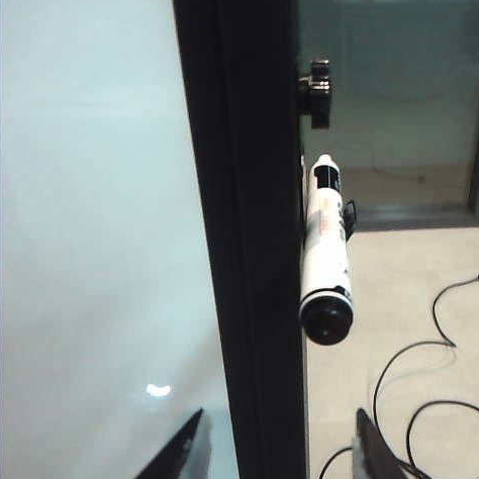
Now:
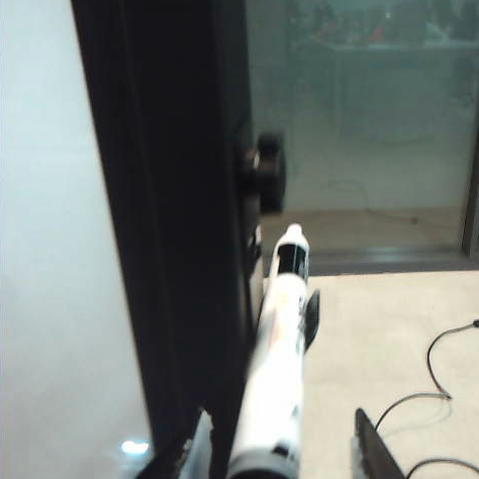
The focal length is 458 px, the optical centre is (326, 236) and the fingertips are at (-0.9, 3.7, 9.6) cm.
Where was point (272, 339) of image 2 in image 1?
[321, 228]
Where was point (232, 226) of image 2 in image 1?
[293, 136]
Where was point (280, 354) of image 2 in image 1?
[329, 238]
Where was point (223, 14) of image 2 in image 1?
out of view
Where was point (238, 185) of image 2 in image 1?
[297, 104]
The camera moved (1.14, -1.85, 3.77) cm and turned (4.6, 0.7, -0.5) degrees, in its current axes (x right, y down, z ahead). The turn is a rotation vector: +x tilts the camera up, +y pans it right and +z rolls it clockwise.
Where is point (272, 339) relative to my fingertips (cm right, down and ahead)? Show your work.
In image 1: (321, 228)
Lens distortion: small
With the camera's turn undone = (321, 228) rotated by (-4.6, -0.7, 0.5) degrees = (315, 265)
Shift in y = 265 − 339 = -74 px
Pixels from centre = 265 − 236 = 29 px
Depth = (focal length × move down − pixels from centre × move ahead) ÷ shift = (458 × (-1.85) − 29 × 3.77) ÷ (-74) = (-847.3 − 109.33) ÷ (-74) = -956.63 ÷ (-74) = 12.9 cm
Right of the camera = (x − centre x) × depth ÷ focal length = (272 − 326) × 12.9 ÷ 458 = -1.5 cm
Down from the camera = (y − centre y) × depth ÷ focal length = (339 − 236) × 12.9 ÷ 458 = 2.9 cm
From the fingertips = (right, down, depth) − fingertips = (-1.5, 2.9, 12.9) − (-0.9, 3.7, 9.6) = (-0.6, -0.8, 3.3) cm
Would the fingertips close on that exact spot? no
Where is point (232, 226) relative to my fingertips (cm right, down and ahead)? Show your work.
In image 1: (293, 136)
Lens distortion: small
With the camera's turn undone = (293, 136) rotated by (-4.6, -0.7, 0.5) degrees = (289, 174)
Shift in x = 289 − 232 = 57 px
Pixels from centre = 289 − 326 = -37 px
Depth = (focal length × move right − pixels from centre × move ahead) ÷ shift = (458 × 1.14 − (-37) × 3.77) ÷ 57 = (522.12 − (-139.49)) ÷ 57 = 661.61 ÷ 57 = 11.6 cm
Right of the camera = (x − centre x) × depth ÷ focal length = (232 − 326) × 11.6 ÷ 458 = -2.4 cm
Down from the camera = (y − centre y) × depth ÷ focal length = (226 − 236) × 11.6 ÷ 458 = -0.3 cm
From the fingertips = (right, down, depth) − fingertips = (-2.4, -0.3, 11.6) − (-0.9, 3.7, 9.6) = (-1.5, -4.0, 2.0) cm
Would the fingertips close on that exact spot? no
